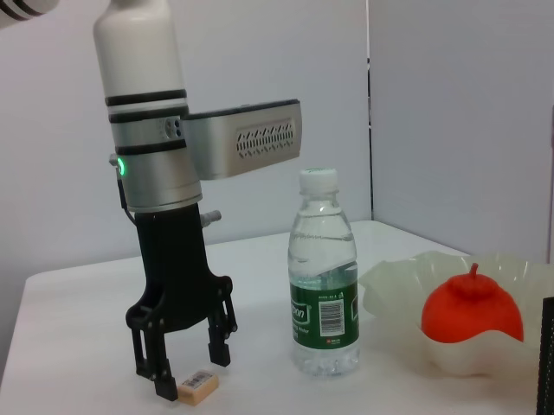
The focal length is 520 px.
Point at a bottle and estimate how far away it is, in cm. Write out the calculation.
Position in the image: (324, 275)
Edges: (317, 169), (329, 375)
Apparent size = sqrt((329 - 317)^2 + (375 - 169)^2) = 206 px
Actual size: about 17.8 cm
Depth = focal length * actual size / apparent size = 520 * 17.8 / 206 = 44.9 cm
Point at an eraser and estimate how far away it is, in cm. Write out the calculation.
Position in the image: (198, 386)
Edges: (190, 377), (204, 398)
Apparent size = sqrt((204 - 190)^2 + (398 - 377)^2) = 25 px
Actual size: about 2.2 cm
Depth = focal length * actual size / apparent size = 520 * 2.2 / 25 = 45.8 cm
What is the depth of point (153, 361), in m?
0.40
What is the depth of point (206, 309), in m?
0.42
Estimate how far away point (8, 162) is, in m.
0.78
